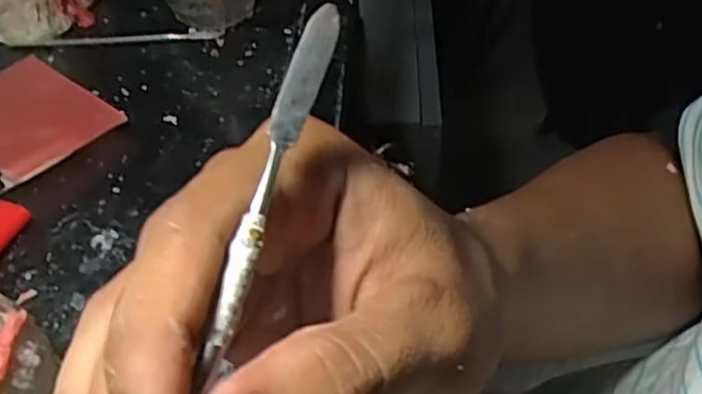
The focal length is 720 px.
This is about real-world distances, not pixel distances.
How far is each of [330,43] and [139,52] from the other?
1.132 feet

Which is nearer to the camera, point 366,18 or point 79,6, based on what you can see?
point 79,6

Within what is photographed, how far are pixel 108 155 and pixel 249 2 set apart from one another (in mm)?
155

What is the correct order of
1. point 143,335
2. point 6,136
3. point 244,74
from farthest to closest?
point 244,74 > point 6,136 > point 143,335

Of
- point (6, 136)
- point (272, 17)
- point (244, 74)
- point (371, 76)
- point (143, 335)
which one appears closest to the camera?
point (143, 335)

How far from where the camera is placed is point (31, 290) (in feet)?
1.11

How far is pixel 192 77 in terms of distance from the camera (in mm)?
452

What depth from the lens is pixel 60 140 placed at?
401 mm

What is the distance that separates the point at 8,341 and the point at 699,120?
332 mm

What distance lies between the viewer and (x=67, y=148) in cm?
39.6

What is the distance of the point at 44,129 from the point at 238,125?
114 millimetres

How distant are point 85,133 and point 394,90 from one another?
0.34 m

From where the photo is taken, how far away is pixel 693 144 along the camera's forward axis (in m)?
0.36

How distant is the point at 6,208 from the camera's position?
0.37 m

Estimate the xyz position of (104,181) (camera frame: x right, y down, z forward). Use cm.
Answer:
(-13.8, -0.9, 39.7)

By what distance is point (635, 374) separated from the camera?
356 millimetres

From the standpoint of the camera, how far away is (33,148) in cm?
39.9

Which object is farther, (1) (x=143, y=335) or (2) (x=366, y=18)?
(2) (x=366, y=18)

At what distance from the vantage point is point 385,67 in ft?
2.26

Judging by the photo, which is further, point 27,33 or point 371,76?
point 371,76

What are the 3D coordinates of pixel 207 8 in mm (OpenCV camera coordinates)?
(-96, -125, 474)

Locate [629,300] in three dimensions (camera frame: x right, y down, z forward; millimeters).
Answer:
(119, 45, 322)

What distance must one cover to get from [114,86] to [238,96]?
0.08 meters
